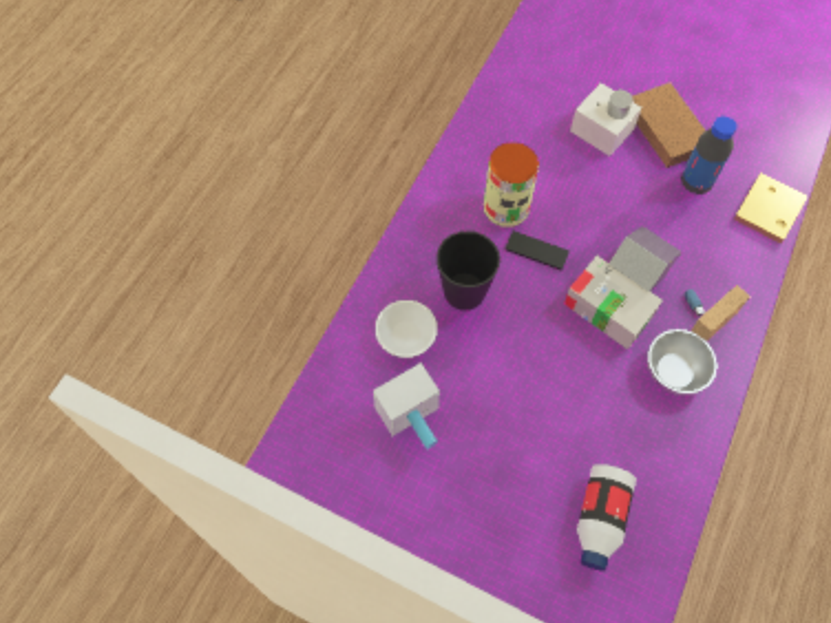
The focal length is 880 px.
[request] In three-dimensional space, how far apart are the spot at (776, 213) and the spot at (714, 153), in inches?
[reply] About 6 in
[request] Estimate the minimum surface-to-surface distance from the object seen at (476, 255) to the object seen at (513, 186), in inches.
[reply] About 3 in
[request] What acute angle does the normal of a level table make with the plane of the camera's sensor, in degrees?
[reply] About 65 degrees
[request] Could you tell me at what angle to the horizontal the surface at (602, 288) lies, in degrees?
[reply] About 0 degrees
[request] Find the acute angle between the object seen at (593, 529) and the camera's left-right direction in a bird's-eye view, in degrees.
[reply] About 71 degrees
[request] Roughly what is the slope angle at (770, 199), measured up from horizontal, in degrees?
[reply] About 1 degree
